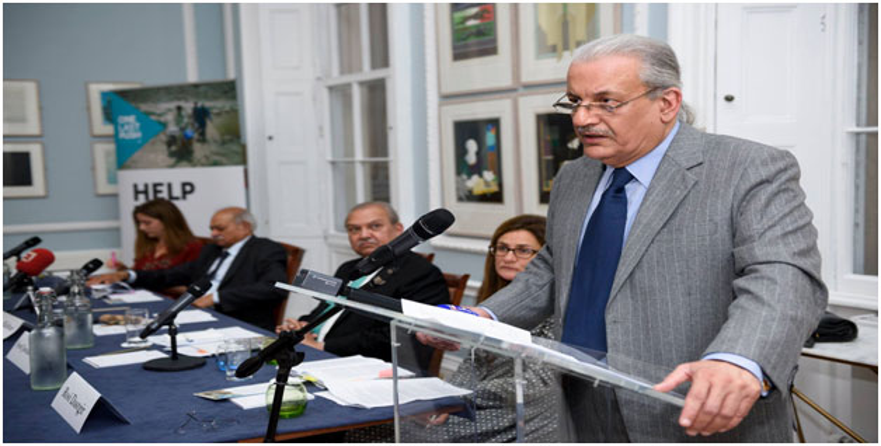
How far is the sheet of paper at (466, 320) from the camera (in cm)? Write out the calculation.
Edge pixels: (400, 304), (531, 337)
Real span across the view ≈ 19.5 cm
Apparent span = √((531 - 400)² + (337 - 304)²) = 135 px
Focal length ≈ 910 px
Distance = focal length · real span / apparent span = 910 · 19.5 / 135 = 131.4 cm
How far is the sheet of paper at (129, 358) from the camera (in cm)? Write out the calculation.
Edge pixels: (85, 363), (166, 353)
Real span across the view ≈ 26.5 cm
Apparent span = √((166 - 85)² + (363 - 353)²) = 82 px
Distance = focal length · real span / apparent span = 910 · 26.5 / 82 = 294.1 cm
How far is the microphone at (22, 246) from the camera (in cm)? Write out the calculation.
Edge pixels: (3, 259), (40, 237)
Real span across the view ≈ 19.6 cm
Apparent span = √((40 - 3)² + (259 - 237)²) = 43 px
Distance = focal length · real span / apparent span = 910 · 19.6 / 43 = 414.8 cm
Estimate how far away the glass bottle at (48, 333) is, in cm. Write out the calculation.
Edge pixels: (46, 287), (49, 391)
Real span across the view ≈ 29.5 cm
Apparent span = √((49 - 46)² + (391 - 287)²) = 104 px
Distance = focal length · real span / apparent span = 910 · 29.5 / 104 = 258.1 cm
